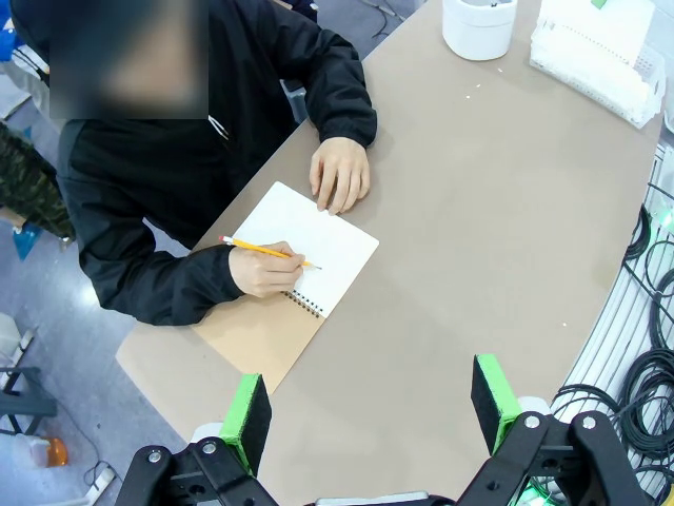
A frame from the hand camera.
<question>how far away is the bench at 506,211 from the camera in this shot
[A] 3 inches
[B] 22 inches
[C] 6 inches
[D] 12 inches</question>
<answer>B</answer>
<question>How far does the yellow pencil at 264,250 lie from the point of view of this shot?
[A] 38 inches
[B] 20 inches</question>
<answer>B</answer>
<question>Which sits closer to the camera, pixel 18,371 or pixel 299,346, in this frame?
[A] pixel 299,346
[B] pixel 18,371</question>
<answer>A</answer>
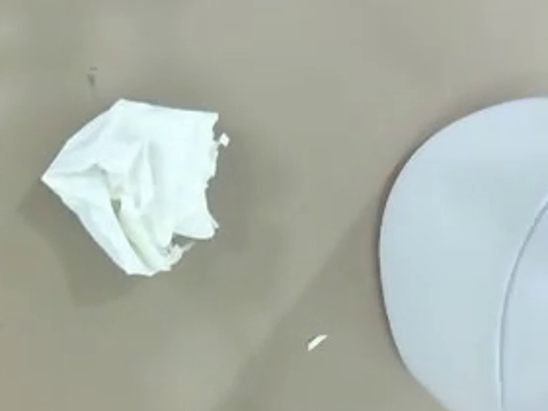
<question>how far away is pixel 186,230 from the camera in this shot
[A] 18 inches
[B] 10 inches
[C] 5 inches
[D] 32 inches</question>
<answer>B</answer>
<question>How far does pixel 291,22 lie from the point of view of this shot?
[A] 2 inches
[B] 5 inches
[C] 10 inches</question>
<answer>C</answer>
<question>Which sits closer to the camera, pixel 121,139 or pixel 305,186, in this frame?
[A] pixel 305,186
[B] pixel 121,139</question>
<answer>B</answer>
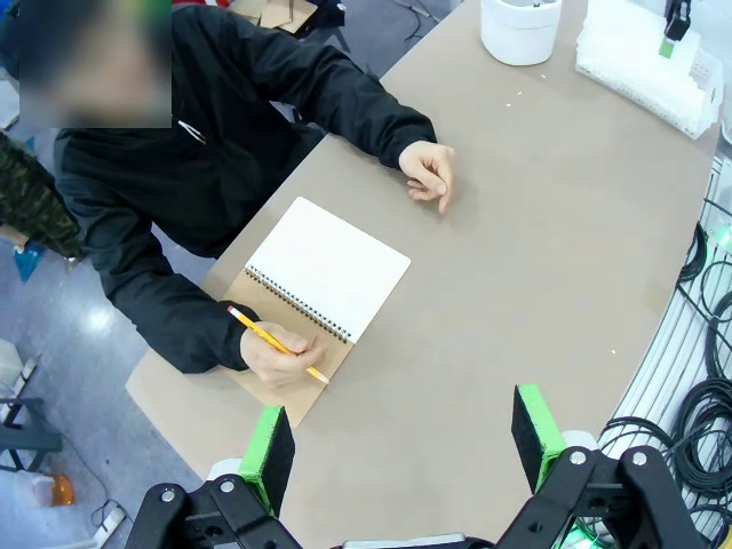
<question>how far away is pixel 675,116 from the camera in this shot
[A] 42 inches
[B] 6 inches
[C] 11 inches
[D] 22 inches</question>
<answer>D</answer>
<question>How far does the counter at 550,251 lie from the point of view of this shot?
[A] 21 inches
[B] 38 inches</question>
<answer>A</answer>
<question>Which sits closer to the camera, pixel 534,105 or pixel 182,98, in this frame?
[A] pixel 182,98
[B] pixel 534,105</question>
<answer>A</answer>
